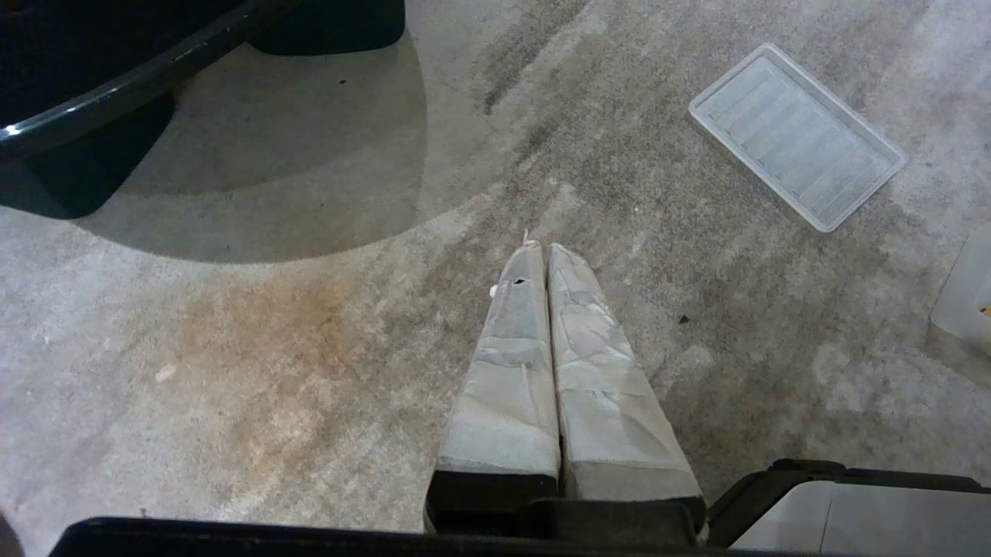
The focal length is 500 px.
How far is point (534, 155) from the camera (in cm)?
72.6
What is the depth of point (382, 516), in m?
0.602
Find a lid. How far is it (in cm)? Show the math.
Pixel: (797, 134)
Endpoints: (728, 71), (867, 198)
Span in pixels = √((867 - 728)² + (198 - 71)²) = 188 px
Real span ≈ 27.2 cm
Depth = focal length · real span / span in pixels = 500 · 27.2 / 188 = 72.3 cm
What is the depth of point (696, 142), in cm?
72.9
